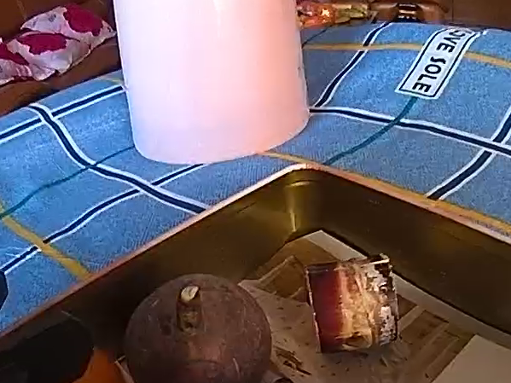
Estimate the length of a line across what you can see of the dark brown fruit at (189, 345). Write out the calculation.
Actual size ≈ 4.8 cm
Edges: (126, 363), (268, 323)
Size in pixels = √((268 − 126)² + (363 − 323)²) = 148 px
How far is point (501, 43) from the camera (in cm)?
36.5
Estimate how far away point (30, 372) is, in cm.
10.7
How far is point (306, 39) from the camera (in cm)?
47.2
